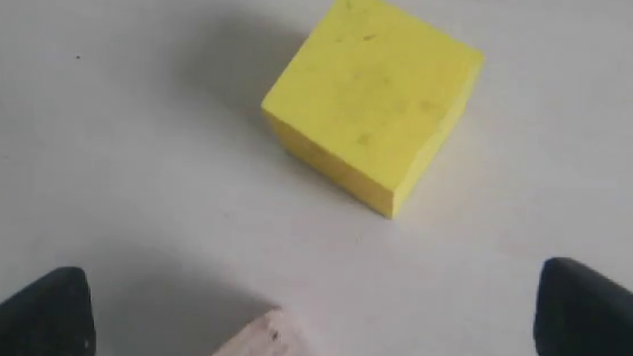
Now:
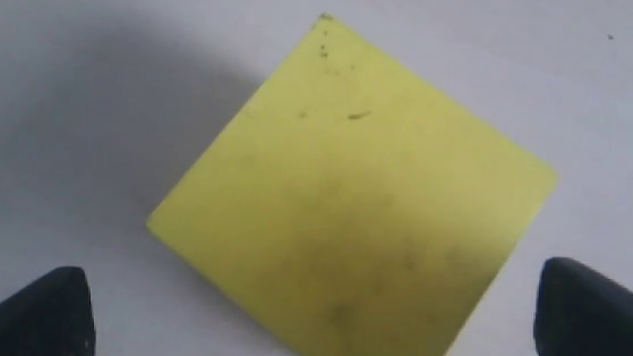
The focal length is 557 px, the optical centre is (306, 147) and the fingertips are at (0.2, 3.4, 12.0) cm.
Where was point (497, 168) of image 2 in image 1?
[448, 56]
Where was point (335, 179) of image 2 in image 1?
[358, 72]
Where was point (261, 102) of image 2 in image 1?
[315, 36]
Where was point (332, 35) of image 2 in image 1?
out of view
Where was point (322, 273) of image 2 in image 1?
[353, 120]
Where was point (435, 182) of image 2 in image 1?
[413, 67]
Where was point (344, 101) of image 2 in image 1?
[361, 30]
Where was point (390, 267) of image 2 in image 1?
[389, 113]
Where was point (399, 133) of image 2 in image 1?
[393, 44]
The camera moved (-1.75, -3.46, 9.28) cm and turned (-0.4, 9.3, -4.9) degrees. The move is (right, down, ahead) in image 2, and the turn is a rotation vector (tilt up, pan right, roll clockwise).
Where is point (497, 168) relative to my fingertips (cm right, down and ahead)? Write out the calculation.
Match in image 1: (448, 56)
Lens distortion: small
Without the rotation = (448, 56) rotated by (0.4, -9.3, 4.9) degrees = (362, 63)
Parallax in x = 362 - 497 = -135 px
Pixels from centre = 362 - 306 = 56 px
Depth = (focal length * move right - pixels from centre * move ahead) / parallax = (557 * (-1.75) - 56 * 9.28) / (-135) = (-974.75 - 519.68) / (-135) = -1494.43 / (-135) = 11.1 cm
Right of the camera = (x - centre x) * depth / focal length = (497 - 306) * 11.1 / 557 = 3.8 cm
Down from the camera = (y - centre y) * depth / focal length = (168 - 147) * 11.1 / 557 = 0.4 cm
From the fingertips = (right, down, depth) - fingertips = (3.8, 0.4, 11.1) - (0.2, 3.4, 12.0) = (3.6, -3.0, -0.9) cm
Between the fingers? no
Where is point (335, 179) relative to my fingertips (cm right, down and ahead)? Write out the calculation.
Match in image 1: (358, 72)
Lens distortion: small
Without the rotation = (358, 72) rotated by (0.4, -9.3, 4.9) degrees = (274, 69)
Parallax in y = 69 - 179 = -110 px
Pixels from centre = 69 - 147 = -78 px
Depth = (focal length * move down - pixels from centre * move ahead) / parallax = (557 * (-3.46) - (-78) * 9.28) / (-110) = (-1927.22 - (-723.84)) / (-110) = -1203.38 / (-110) = 10.9 cm
Right of the camera = (x - centre x) * depth / focal length = (335 - 306) * 10.9 / 557 = 0.6 cm
Down from the camera = (y - centre y) * depth / focal length = (179 - 147) * 10.9 / 557 = 0.6 cm
From the fingertips = (right, down, depth) - fingertips = (0.6, 0.6, 10.9) - (0.2, 3.4, 12.0) = (0.4, -2.8, -1.1) cm
Between the fingers? no
